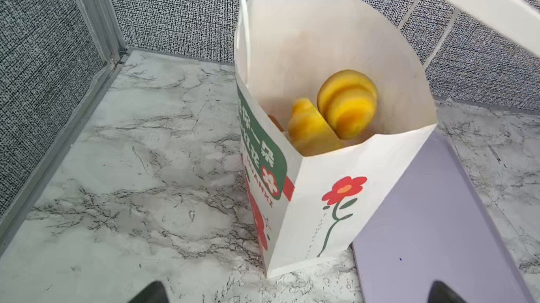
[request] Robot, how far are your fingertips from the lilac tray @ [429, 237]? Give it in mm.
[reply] 407
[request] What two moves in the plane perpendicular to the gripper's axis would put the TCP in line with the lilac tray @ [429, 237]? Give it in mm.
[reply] right by 221 and down by 229
